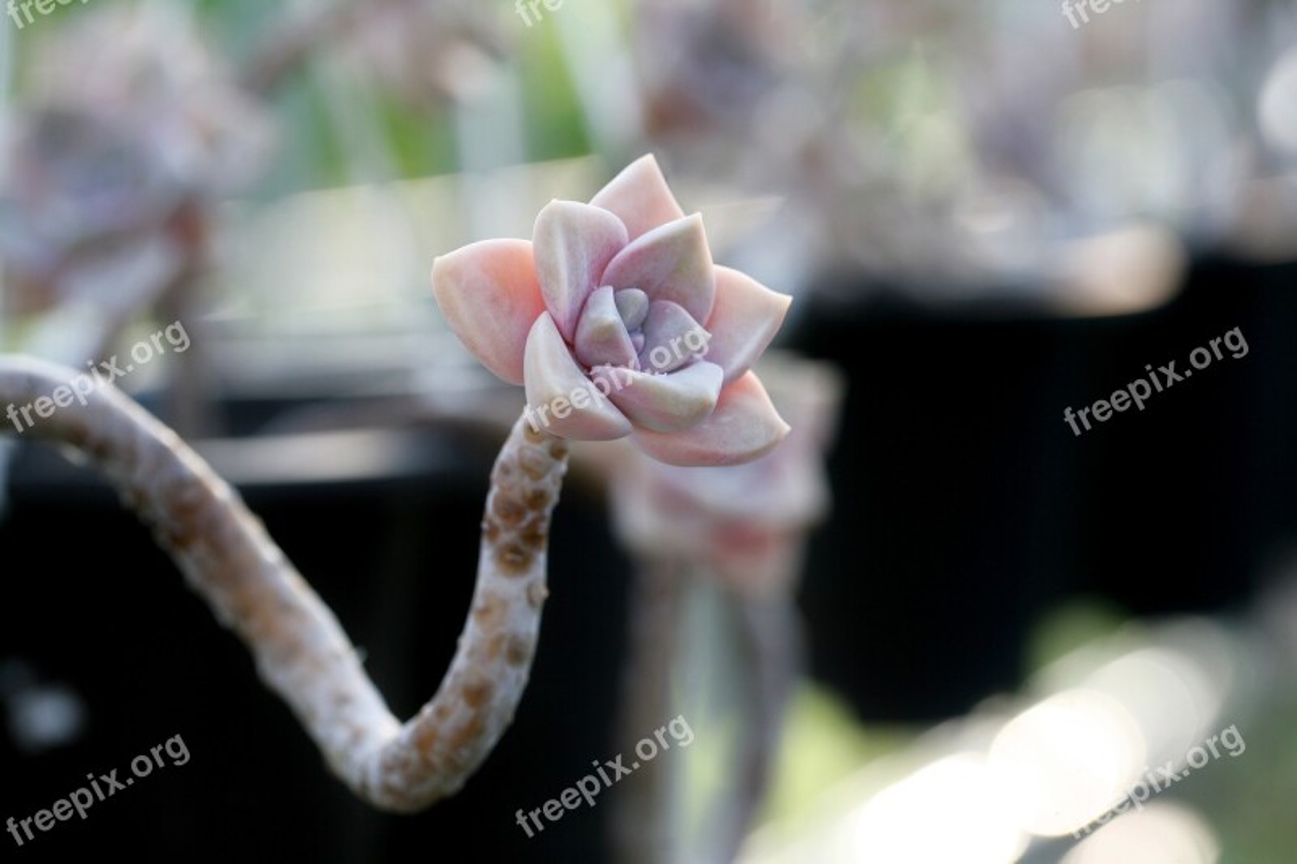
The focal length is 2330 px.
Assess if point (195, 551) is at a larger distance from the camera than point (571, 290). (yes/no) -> Yes
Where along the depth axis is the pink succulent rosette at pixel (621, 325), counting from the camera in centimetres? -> ~29.4 cm
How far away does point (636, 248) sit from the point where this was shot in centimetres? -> ~30.1 cm
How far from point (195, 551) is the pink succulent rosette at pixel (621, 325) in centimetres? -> ~9.2 cm
